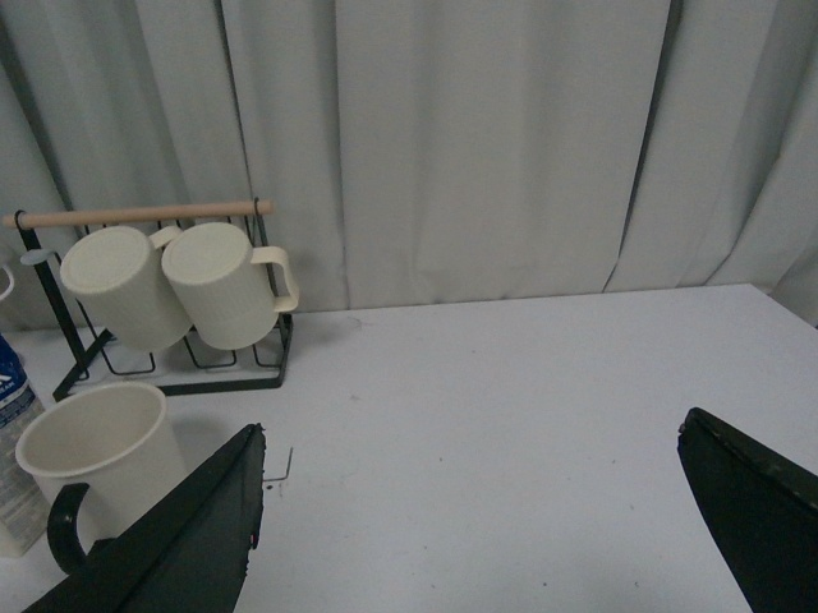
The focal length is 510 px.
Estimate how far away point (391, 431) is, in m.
0.471
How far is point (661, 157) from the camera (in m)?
0.551
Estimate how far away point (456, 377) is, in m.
0.539
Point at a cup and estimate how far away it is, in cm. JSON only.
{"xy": [214, 268], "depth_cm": 42.6}
